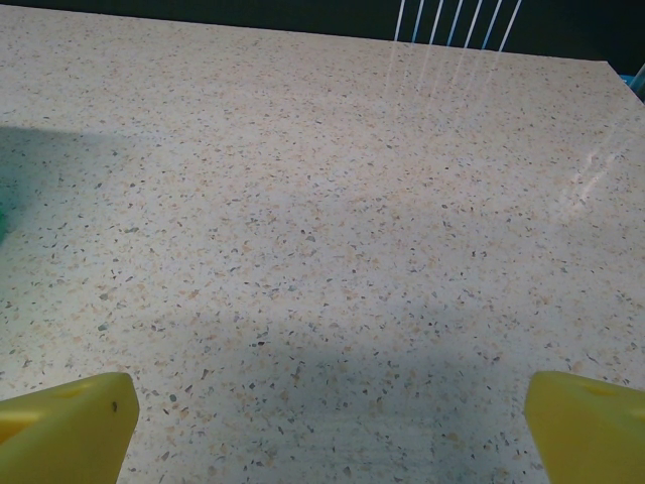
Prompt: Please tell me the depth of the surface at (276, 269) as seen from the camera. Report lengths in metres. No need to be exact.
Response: Depth: 0.21m.

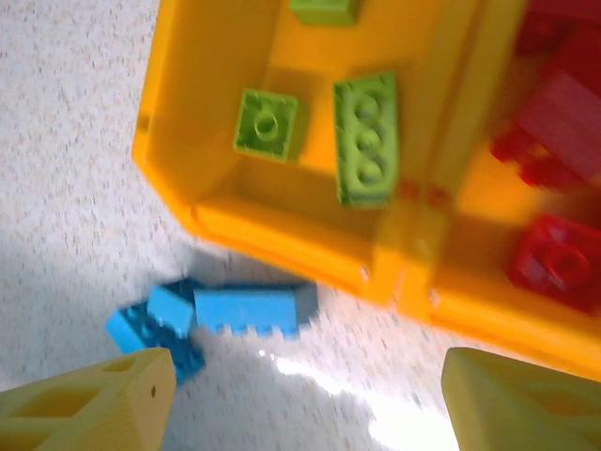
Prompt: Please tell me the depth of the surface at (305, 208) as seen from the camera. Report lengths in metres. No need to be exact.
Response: Depth: 0.21m.

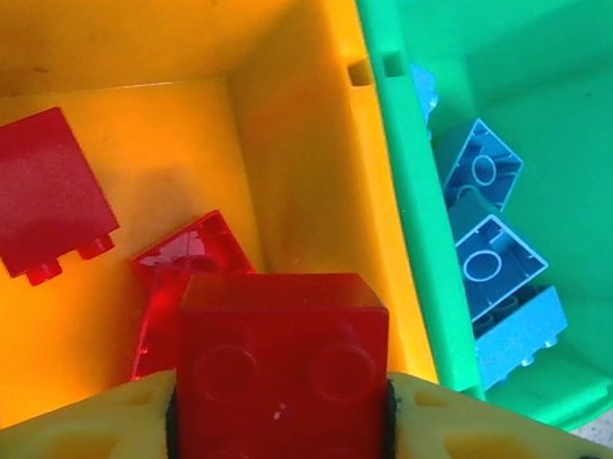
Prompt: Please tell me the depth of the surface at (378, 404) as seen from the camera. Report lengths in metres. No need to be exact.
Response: Depth: 0.08m.

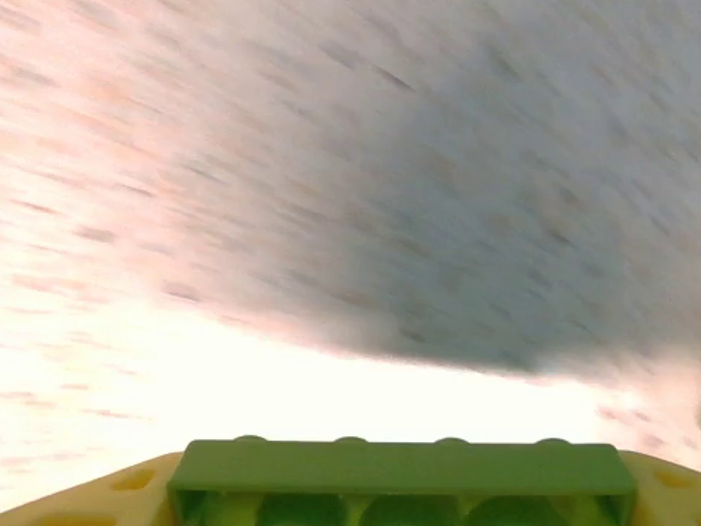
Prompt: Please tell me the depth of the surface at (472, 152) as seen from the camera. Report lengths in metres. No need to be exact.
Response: Depth: 0.12m.

